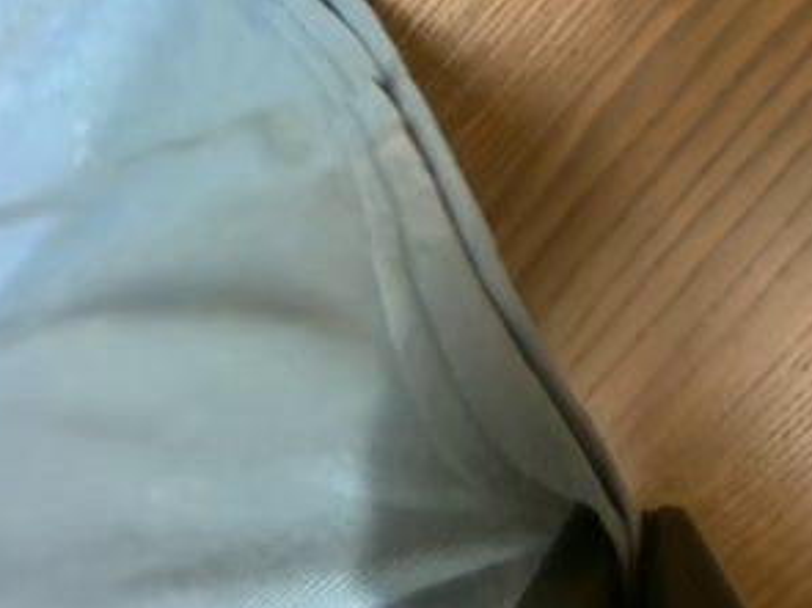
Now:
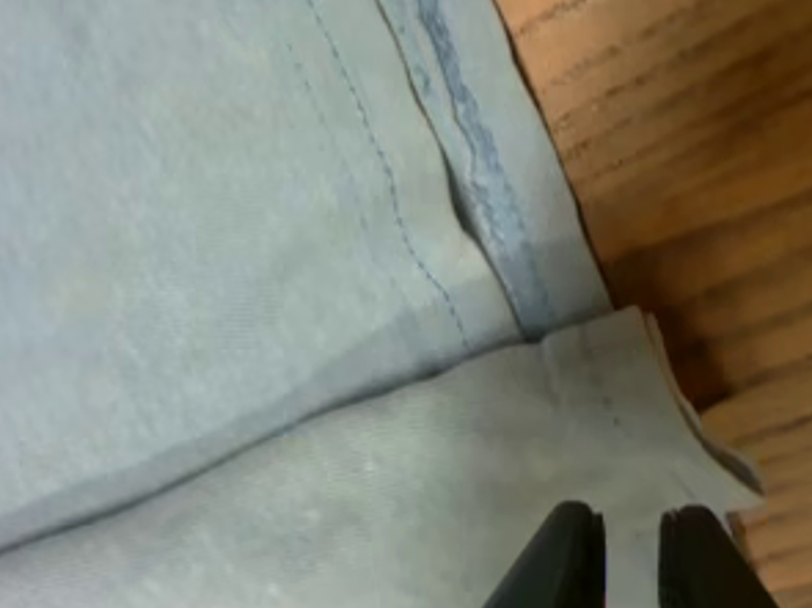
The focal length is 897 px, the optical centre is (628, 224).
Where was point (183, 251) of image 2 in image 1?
out of view
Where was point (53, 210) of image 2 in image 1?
out of view
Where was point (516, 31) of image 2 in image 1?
out of view
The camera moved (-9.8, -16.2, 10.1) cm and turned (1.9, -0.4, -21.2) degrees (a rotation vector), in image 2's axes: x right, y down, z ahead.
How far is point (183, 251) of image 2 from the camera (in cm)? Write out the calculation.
In image 1: out of view, so can't triangulate
Depth ≈ 14.4 cm
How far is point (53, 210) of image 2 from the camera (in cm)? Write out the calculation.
In image 1: out of view, so can't triangulate
Depth ≈ 14.4 cm
